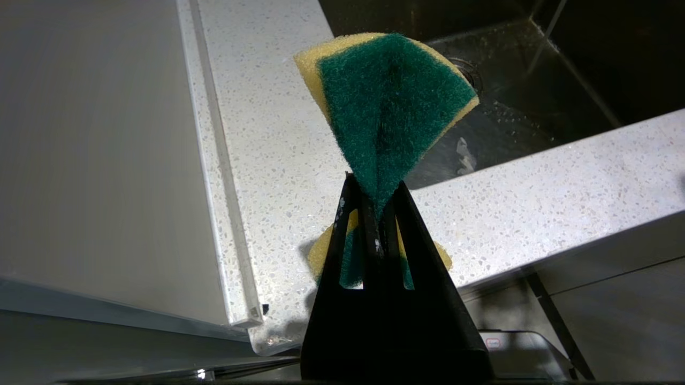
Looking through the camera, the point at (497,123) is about 542 millimeters away.
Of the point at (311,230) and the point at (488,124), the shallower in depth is the point at (311,230).
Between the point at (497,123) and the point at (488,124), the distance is 18 millimeters.
